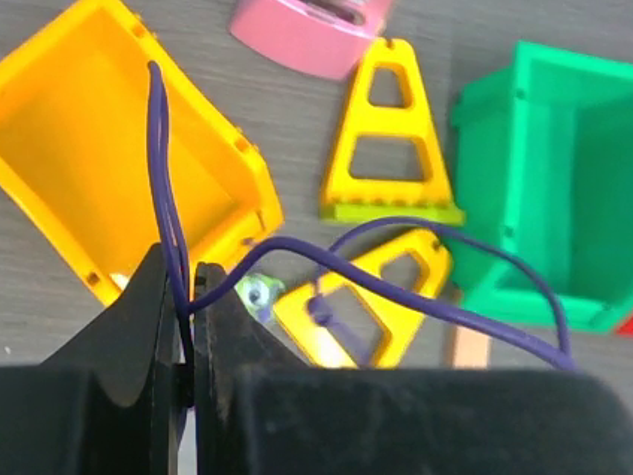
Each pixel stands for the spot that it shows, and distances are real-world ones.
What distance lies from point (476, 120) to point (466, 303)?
0.13 m

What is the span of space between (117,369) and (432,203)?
413 millimetres

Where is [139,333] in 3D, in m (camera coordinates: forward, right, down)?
(0.092, -0.026, 0.014)

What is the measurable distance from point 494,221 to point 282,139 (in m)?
0.15

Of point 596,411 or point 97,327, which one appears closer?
point 596,411

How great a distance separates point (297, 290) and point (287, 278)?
0.01 m

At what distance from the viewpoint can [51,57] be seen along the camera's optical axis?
1.149ft

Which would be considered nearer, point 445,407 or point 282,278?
point 445,407

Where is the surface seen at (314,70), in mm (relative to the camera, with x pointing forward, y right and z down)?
(459, -2, -118)

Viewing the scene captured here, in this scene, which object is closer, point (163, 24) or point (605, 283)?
point (163, 24)

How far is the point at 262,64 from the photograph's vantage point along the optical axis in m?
0.45

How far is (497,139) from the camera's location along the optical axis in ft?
1.46

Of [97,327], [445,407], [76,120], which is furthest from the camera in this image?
[76,120]

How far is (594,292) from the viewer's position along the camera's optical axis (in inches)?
19.95

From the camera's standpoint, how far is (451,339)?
48.9 cm

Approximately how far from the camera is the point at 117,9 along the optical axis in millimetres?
345

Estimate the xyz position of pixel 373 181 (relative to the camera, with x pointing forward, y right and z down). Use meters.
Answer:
(0.463, 0.038, -0.040)

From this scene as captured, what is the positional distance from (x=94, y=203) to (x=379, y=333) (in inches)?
8.62

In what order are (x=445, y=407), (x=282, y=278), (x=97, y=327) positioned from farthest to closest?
(x=282, y=278) > (x=97, y=327) > (x=445, y=407)

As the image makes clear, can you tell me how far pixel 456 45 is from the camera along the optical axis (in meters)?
0.51

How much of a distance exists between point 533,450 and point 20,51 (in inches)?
13.99

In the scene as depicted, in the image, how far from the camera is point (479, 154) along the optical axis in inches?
18.17

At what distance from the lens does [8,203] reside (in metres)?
0.39
